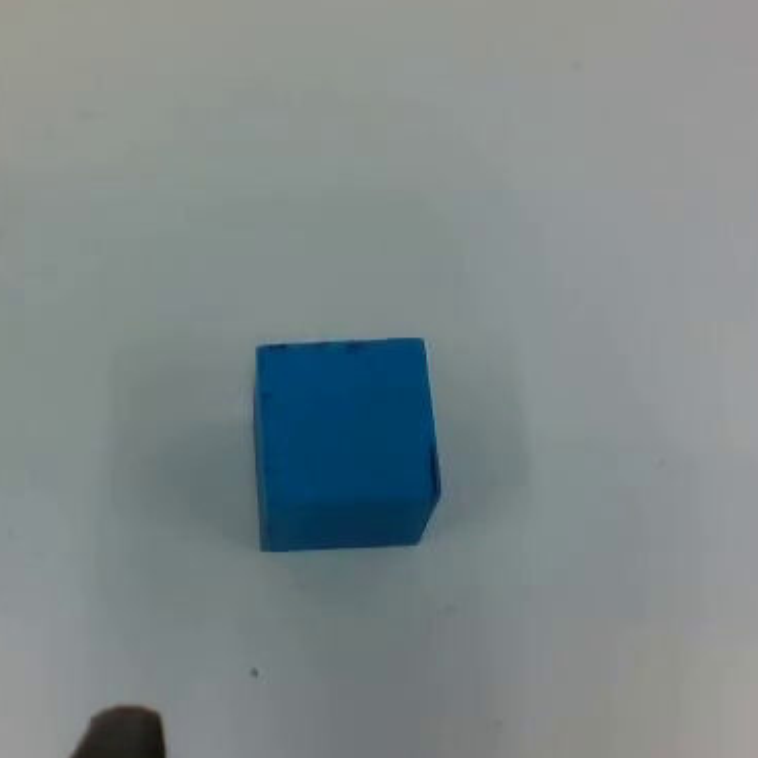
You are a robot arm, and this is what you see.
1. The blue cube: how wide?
2.0 inches, roughly.
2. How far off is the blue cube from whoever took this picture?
It's 13.8 inches away.
